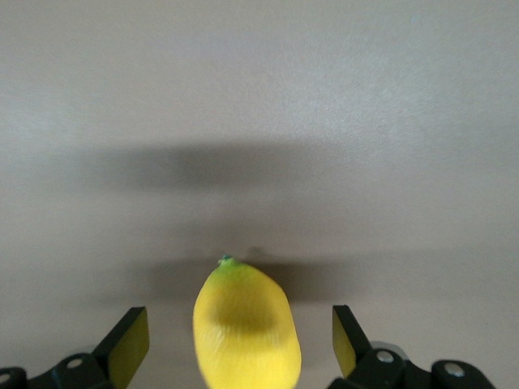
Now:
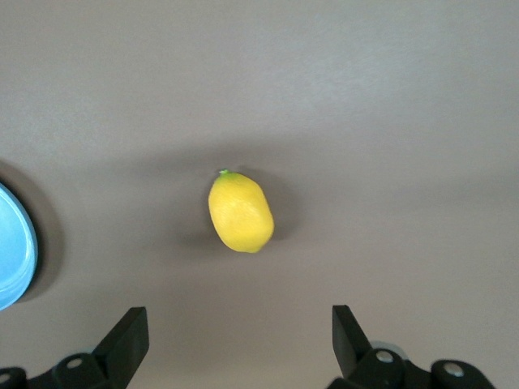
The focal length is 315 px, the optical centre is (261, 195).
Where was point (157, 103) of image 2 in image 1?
[127, 135]
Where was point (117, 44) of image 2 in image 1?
[70, 32]
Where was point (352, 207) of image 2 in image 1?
[425, 335]
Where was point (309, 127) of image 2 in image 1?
[373, 202]
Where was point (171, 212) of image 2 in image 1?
hidden
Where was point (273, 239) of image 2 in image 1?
hidden
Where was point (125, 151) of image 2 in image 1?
[69, 205]
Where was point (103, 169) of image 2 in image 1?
[32, 228]
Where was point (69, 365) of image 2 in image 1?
on the gripper
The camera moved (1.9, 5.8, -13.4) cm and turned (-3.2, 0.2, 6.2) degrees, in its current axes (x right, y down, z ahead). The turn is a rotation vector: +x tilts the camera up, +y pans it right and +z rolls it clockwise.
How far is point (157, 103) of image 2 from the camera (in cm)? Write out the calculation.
In image 1: (127, 135)
Lens distortion: small
With the camera's turn undone = (127, 135) rotated by (3.2, -0.2, -6.2) degrees = (117, 132)
Parallax in x = 117 − 157 = -40 px
Pixels from centre = 117 − 261 = -144 px
Depth = (focal length × move right − pixels from centre × move ahead) ÷ parallax = (315 × 1.9 − (-144) × (-13.4)) ÷ (-40) = (598.5 − 1929.6) ÷ (-40) = -1331.1 ÷ (-40) = 33.3 cm
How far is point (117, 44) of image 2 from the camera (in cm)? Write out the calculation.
In image 1: (70, 32)
Lens distortion: small
With the camera's turn undone = (70, 32) rotated by (3.2, -0.2, -6.2) degrees = (45, 31)
Parallax in x = 45 − 117 = -72 px
Pixels from centre = 45 − 261 = -216 px
Depth = (focal length × move right − pixels from centre × move ahead) ÷ parallax = (315 × 1.9 − (-216) × (-13.4)) ÷ (-72) = (598.5 − 2894.4) ÷ (-72) = -2295.9 ÷ (-72) = 31.9 cm
